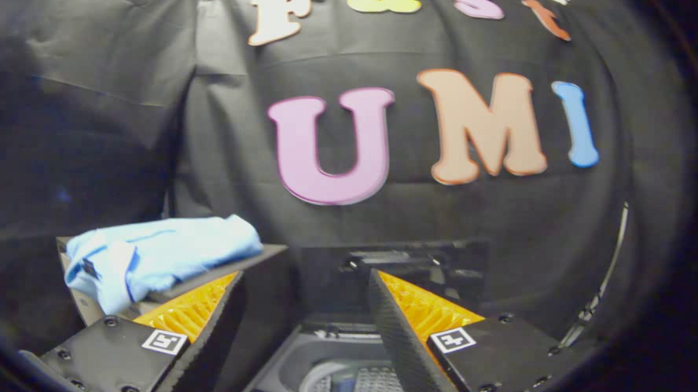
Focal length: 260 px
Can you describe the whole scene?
A two-fingered gripper with yellow-orange ribbed pads points towards a black backdrop decorated with colourful letters, including a purple U, an orange-tan M and a blue I. On the left, a light-blue cloth rests on a box-like object, and a grey item sits at the bottom centre.
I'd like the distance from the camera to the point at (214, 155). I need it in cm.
about 60.4 cm
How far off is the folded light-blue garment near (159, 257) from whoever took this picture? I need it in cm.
about 21.7 cm
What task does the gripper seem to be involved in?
It seems to be handling or putting away a piece of light-blue cloth.
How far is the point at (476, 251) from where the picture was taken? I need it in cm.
about 41.2 cm
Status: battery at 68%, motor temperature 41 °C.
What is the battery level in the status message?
68%
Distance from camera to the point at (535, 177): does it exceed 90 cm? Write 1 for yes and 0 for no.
0
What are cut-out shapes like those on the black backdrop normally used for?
Spelling words or decorating
